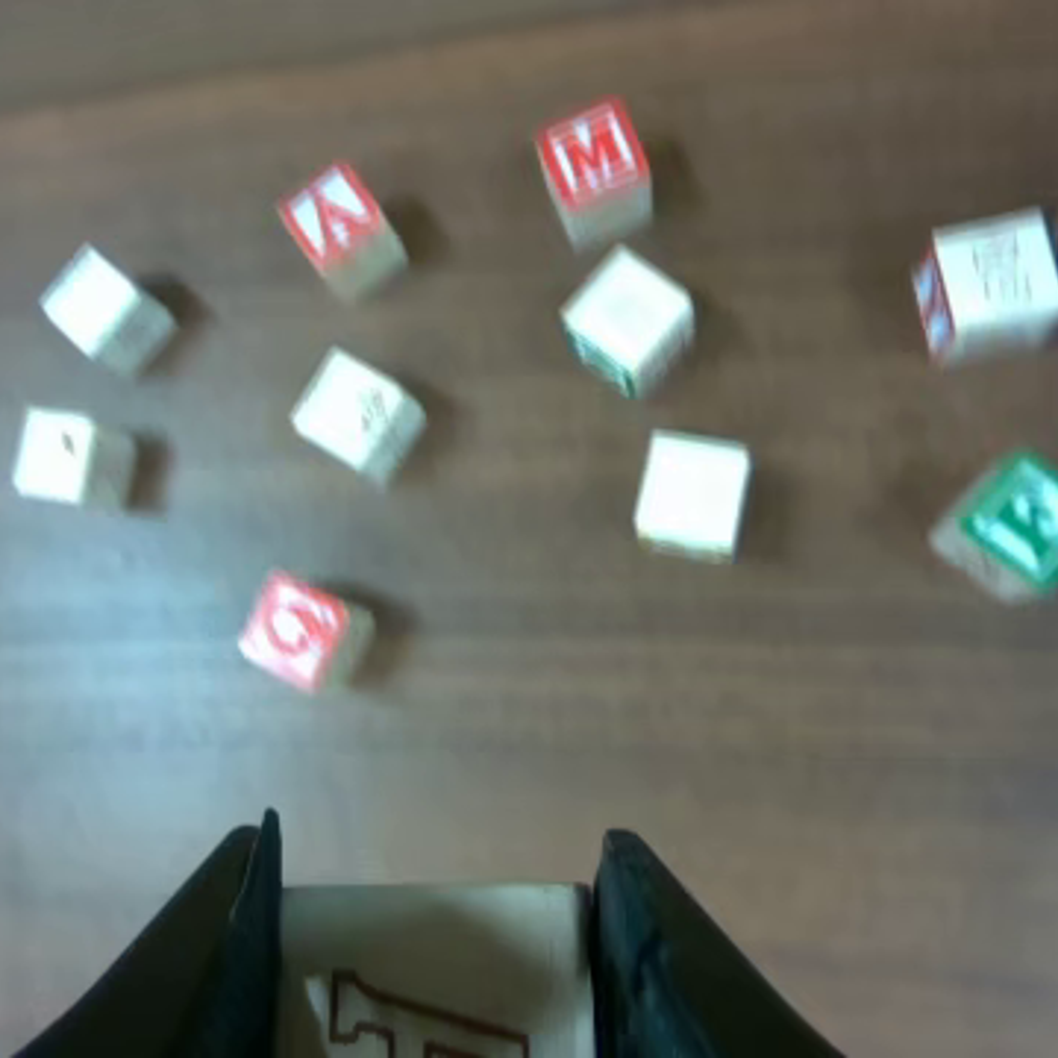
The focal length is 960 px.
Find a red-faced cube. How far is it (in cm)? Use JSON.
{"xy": [598, 171], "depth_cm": 31.3}
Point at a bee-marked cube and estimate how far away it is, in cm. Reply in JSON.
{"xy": [1021, 530], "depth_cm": 26.4}
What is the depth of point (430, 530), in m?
0.340
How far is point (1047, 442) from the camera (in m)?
0.296
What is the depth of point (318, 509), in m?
0.351
